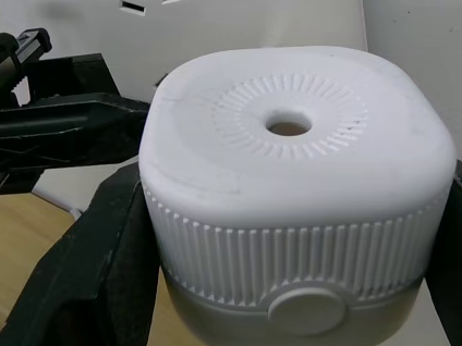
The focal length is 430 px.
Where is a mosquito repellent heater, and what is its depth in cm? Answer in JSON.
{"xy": [291, 175], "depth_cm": 6.6}
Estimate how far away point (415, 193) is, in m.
0.065
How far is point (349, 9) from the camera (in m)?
0.129
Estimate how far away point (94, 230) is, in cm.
6.9
